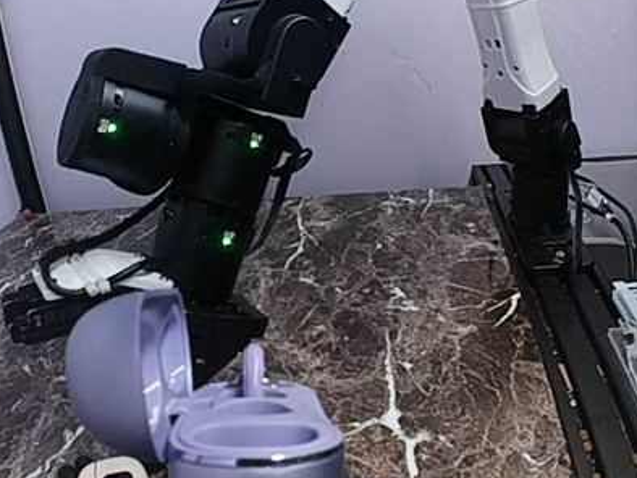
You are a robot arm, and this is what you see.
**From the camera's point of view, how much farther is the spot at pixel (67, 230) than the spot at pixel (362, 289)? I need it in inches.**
8.8

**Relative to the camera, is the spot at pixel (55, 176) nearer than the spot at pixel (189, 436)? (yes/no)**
no

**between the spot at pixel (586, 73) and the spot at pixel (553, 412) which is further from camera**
spot at pixel (586, 73)

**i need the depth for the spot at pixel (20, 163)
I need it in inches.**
33.1

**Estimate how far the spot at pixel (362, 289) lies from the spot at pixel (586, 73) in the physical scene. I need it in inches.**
18.8

